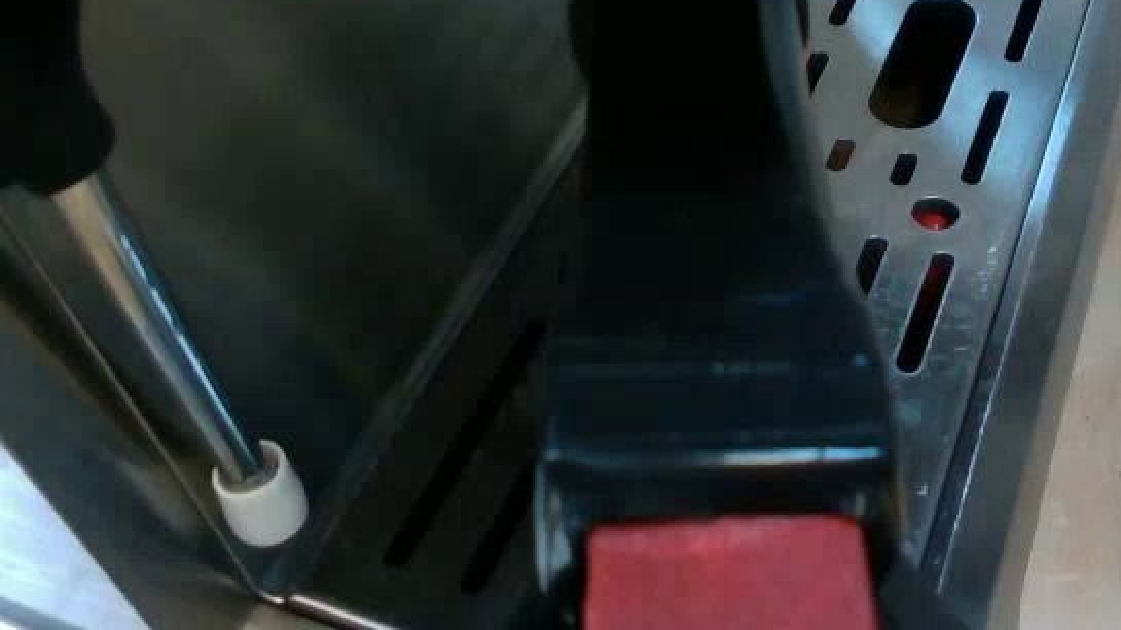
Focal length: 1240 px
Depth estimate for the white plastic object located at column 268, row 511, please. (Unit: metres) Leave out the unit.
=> 0.20
